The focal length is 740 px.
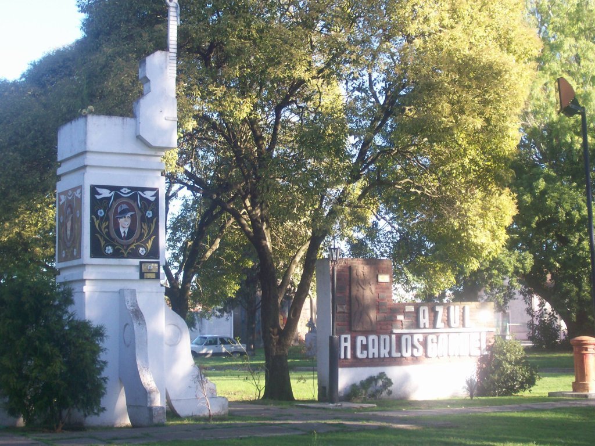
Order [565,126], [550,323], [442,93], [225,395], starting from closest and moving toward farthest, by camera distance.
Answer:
[442,93]
[225,395]
[565,126]
[550,323]

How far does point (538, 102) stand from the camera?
3444 centimetres

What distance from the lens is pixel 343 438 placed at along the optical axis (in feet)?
33.9

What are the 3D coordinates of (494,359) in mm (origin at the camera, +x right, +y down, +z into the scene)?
(4794, 3335, 18156)

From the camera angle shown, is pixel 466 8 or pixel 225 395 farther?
pixel 225 395

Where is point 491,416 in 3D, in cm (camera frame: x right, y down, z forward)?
(343, 342, 1314)

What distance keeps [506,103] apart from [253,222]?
6410mm

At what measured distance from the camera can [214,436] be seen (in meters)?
10.4

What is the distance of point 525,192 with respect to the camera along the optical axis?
1315 inches

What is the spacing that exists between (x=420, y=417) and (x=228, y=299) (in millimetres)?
36478

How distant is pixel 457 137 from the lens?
16688 mm

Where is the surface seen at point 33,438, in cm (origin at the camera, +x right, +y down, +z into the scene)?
(-362, 296, 1024)

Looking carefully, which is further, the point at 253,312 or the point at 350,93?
the point at 253,312

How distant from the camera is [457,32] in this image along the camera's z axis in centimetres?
1648

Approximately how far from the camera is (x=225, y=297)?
27.8 meters

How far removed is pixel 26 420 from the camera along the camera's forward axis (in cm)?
1105

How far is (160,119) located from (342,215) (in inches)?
194

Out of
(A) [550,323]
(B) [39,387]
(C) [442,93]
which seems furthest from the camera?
(A) [550,323]

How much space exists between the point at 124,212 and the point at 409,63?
24.1 feet

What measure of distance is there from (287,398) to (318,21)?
8.67 metres

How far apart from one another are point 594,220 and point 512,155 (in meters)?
16.0

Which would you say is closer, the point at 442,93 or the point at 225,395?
the point at 442,93

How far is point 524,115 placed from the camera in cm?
3441
